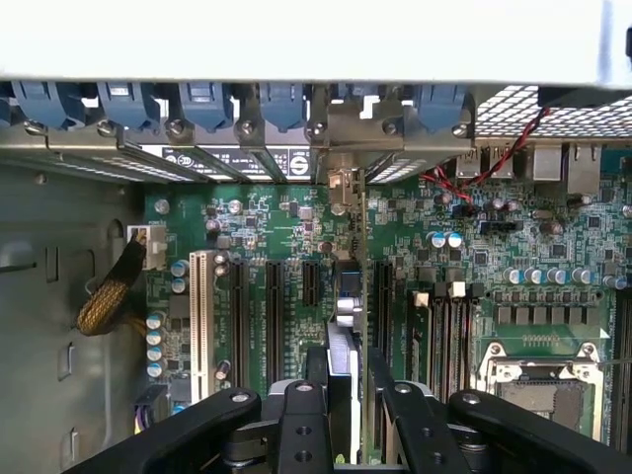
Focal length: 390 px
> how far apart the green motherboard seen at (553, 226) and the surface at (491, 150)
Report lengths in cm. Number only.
5.7
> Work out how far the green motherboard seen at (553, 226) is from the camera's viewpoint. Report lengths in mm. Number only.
215
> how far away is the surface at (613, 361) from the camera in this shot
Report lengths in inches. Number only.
8.4
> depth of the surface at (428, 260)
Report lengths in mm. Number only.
224
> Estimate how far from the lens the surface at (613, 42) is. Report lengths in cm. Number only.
7.1
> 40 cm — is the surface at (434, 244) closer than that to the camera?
Yes
